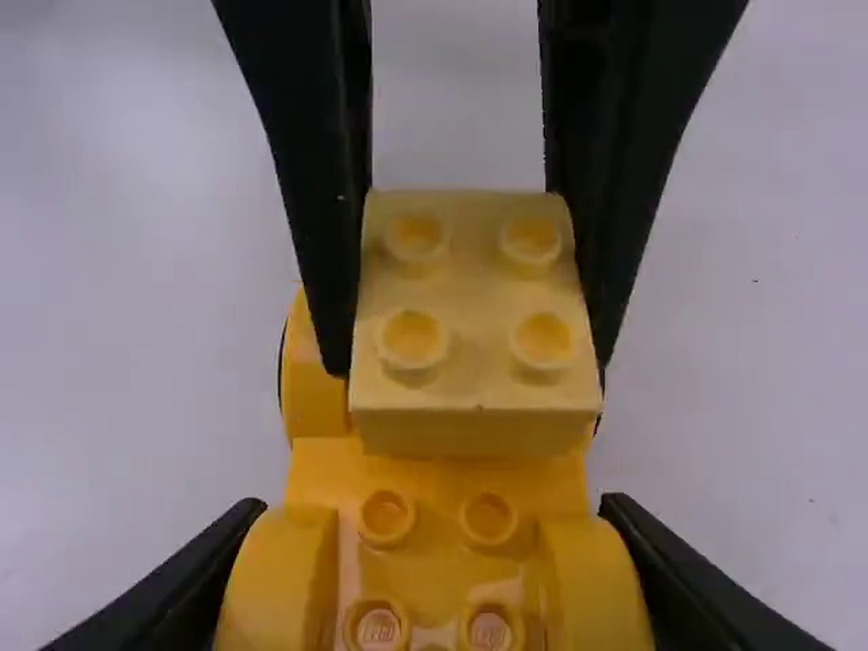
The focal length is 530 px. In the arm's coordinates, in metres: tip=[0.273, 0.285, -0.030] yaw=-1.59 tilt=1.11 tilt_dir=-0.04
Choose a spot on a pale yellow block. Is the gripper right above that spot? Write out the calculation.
Pale yellow block: at (475, 312)
Spot straight below the gripper: (439, 526)
Error right in the image ≈ 0.004 m
Error up in the image ≈ 0.017 m
Image right, in the arm's axes = (cos(yaw), sin(yaw)) = (cos(-1.59), sin(-1.59)) = (-0.019, -1.000)
Image up, in the arm's axes = (-sin(yaw), cos(yaw)) = (1.000, -0.019)
Move = error right × image right + error up × image up = 0.004 × (-0.019, -1.000) + 0.017 × (1.000, -0.019) = (0.017, -0.004) m
Target = tip + move = (0.273, 0.285) + (0.017, -0.004) = (0.290, 0.281) m
Distance to move = √(0.017² + (-0.004)²) = 0.017 m
Lined up (within 0.02 m)? 0.017 < 0.02, so yes
